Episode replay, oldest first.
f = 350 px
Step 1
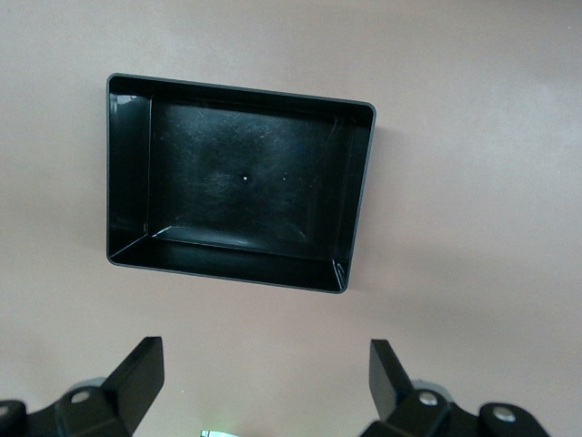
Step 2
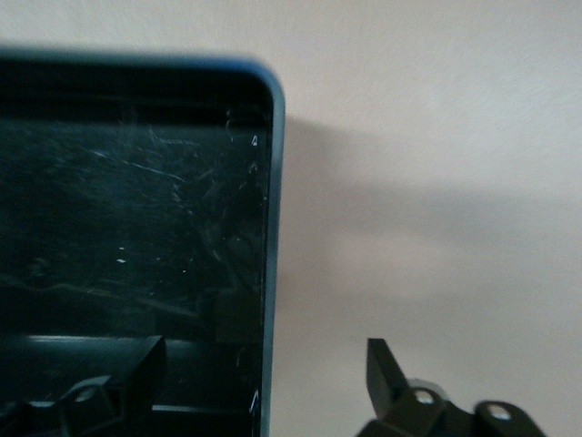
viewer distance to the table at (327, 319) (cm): 24.7
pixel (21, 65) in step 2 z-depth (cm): 13.0
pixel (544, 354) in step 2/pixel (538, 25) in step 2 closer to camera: pixel (538, 25) in step 2
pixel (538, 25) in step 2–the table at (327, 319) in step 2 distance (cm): 22.1
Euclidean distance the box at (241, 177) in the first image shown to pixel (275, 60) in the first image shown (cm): 17.5
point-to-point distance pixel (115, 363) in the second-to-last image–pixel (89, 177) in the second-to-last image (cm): 32.8
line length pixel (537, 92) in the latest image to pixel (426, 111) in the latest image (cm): 6.8
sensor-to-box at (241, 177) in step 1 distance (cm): 53.5
